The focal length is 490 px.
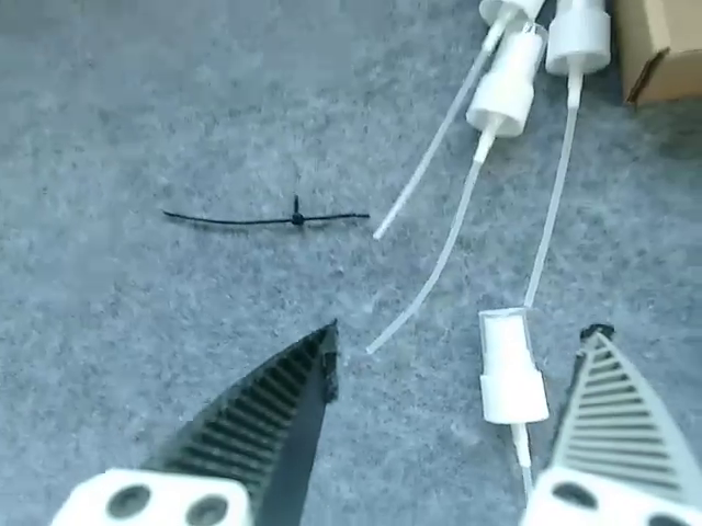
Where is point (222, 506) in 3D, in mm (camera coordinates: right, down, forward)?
(-19, 37, 74)

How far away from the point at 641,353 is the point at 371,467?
0.381 feet

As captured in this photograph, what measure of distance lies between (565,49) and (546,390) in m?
0.13

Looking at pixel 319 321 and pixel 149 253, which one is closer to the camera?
pixel 319 321

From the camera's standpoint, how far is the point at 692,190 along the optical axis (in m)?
0.18

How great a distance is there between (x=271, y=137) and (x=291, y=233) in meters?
0.05

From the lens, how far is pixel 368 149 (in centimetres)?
22.3

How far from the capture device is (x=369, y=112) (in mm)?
225

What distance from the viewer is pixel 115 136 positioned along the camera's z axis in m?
0.27

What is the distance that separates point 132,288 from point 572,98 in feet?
0.73

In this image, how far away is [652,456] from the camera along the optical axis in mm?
80

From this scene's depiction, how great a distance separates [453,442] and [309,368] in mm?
114

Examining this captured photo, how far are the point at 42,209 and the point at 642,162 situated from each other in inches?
11.73

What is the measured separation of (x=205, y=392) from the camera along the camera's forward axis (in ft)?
0.78

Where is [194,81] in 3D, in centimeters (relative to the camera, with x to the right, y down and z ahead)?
(-8.0, -9.2, 25.5)

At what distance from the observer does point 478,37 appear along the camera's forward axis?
21.3 centimetres

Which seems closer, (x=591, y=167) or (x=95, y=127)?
(x=591, y=167)

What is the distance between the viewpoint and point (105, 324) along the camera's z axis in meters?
0.26

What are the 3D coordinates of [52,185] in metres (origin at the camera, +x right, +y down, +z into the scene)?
(-0.167, -0.042, 0.278)

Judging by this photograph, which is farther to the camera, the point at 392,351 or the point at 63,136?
the point at 63,136

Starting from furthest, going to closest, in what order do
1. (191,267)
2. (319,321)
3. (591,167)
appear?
(191,267), (319,321), (591,167)

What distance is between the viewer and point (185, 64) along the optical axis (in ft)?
0.85

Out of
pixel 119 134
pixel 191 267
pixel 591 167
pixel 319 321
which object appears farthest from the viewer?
pixel 119 134
